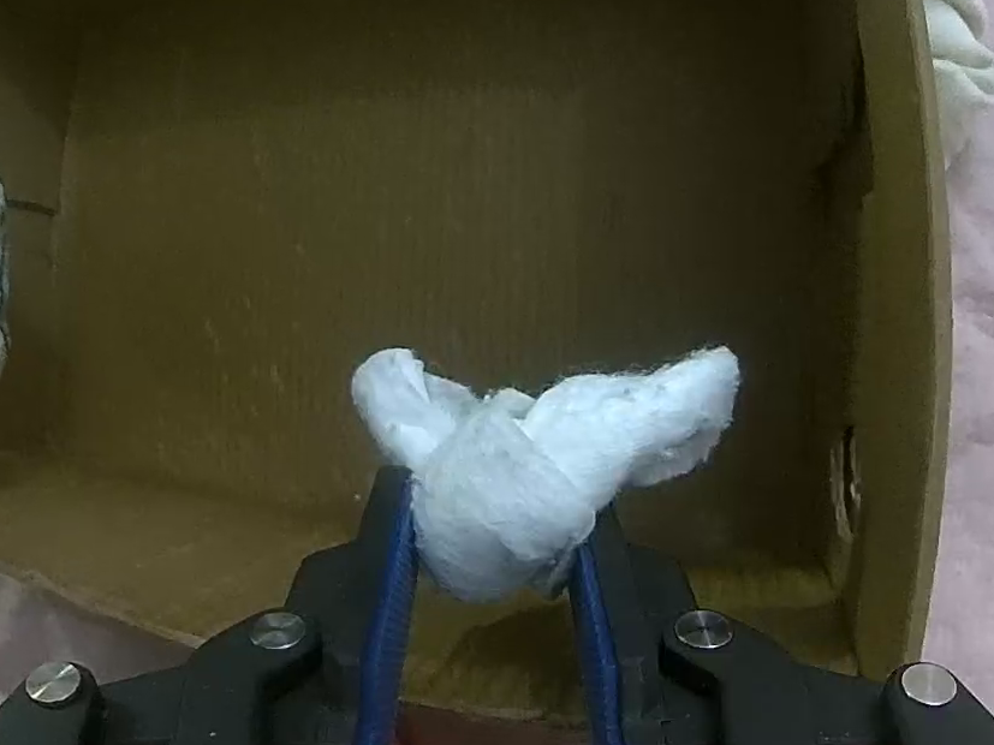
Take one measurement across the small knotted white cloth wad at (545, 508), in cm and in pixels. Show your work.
Real size ≈ 3.2 cm
Opposite edges: (545, 390), (546, 593)
Size in pixels = √((546 - 545)² + (593 - 390)²) = 203 px
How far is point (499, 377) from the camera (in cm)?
20.0
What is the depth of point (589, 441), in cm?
10.8
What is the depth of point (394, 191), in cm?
21.5
